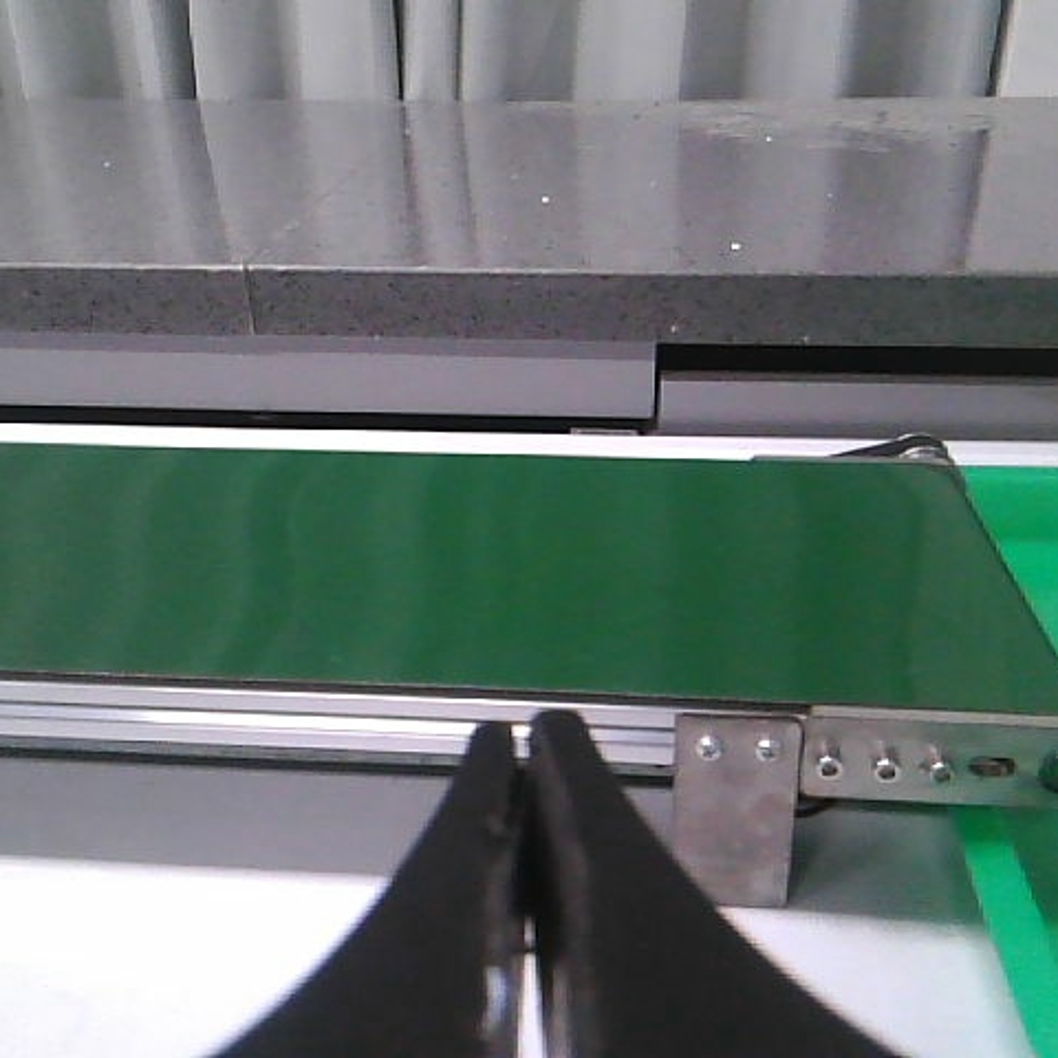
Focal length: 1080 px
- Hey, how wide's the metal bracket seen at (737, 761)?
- roughly 33mm
